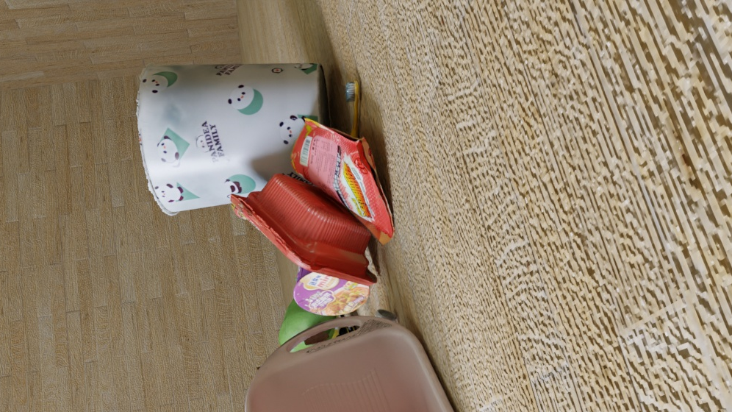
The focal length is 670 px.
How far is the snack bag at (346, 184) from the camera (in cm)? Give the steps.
Opposite edges: (293, 147), (394, 231)
Real size ≈ 16.3 cm
Apparent size = √((394 - 293)² + (231 - 147)²) = 131 px
Depth = focal length × real size / apparent size = 670 × 16.3 / 131 = 83.4 cm
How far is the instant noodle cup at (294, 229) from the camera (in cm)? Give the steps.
Opposite edges: (261, 190), (375, 281)
Real size ≈ 19.4 cm
Apparent size = √((375 - 261)² + (281 - 190)²) = 146 px
Depth = focal length × real size / apparent size = 670 × 19.4 / 146 = 89.0 cm
